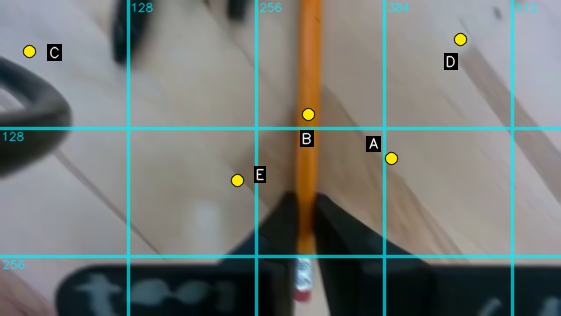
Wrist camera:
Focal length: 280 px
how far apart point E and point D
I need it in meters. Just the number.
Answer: 0.072
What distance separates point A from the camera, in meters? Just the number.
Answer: 0.083
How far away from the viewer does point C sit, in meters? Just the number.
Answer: 0.066
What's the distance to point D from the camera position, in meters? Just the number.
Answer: 0.076
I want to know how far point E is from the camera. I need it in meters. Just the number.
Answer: 0.080
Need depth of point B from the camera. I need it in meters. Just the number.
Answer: 0.075
